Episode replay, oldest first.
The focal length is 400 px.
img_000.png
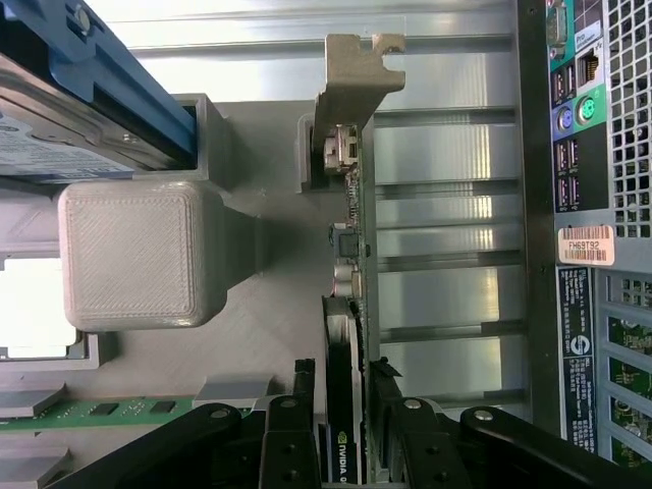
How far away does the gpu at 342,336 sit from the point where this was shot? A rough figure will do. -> 14 centimeters
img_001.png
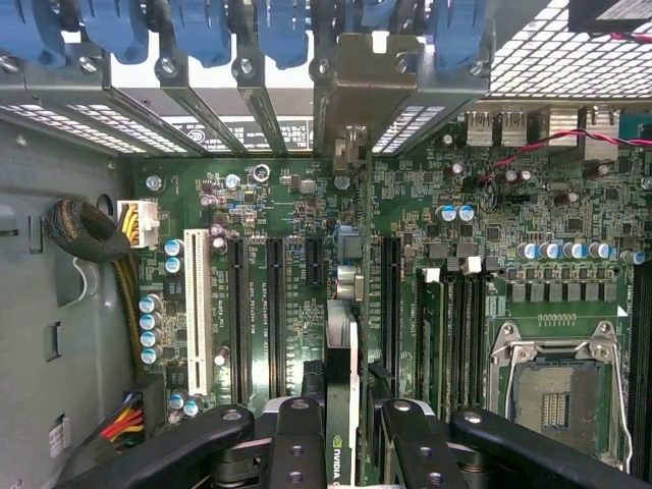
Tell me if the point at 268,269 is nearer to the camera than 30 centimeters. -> Yes
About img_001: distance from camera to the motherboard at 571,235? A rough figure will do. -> 22 centimeters
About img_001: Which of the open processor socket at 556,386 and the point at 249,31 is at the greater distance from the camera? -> The open processor socket at 556,386
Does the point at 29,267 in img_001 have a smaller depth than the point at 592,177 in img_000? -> Yes
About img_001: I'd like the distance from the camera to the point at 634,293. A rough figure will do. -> 22 centimeters
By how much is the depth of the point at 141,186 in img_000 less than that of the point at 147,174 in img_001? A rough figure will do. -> 14 centimeters
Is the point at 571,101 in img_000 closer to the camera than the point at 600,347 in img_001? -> Yes
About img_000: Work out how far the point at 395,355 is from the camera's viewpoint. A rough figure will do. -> 22 centimeters
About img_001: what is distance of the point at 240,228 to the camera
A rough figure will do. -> 21 centimeters
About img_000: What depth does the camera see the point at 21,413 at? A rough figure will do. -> 19 centimeters
